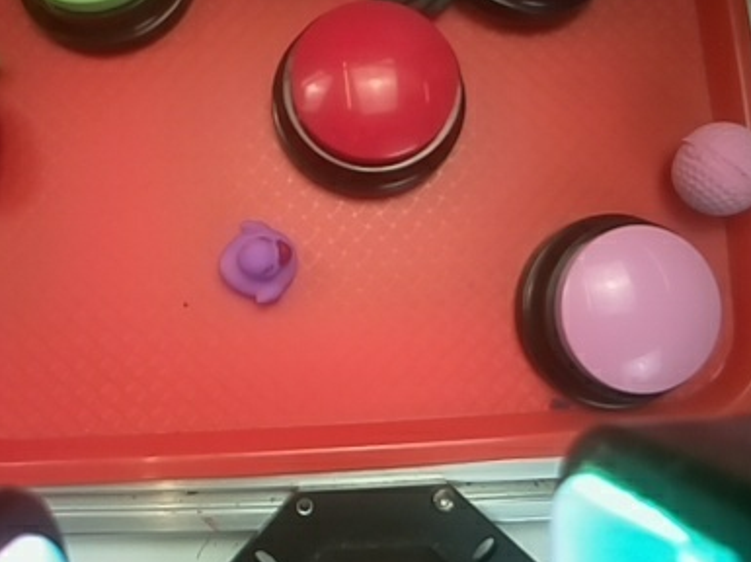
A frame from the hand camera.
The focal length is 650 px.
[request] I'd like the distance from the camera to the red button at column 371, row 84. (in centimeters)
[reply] ~26.0 cm
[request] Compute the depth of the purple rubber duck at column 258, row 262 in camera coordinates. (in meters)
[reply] ~0.268 m
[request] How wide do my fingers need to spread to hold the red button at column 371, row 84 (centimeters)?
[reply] ~7.2 cm
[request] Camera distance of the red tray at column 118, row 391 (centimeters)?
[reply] ~28.4 cm
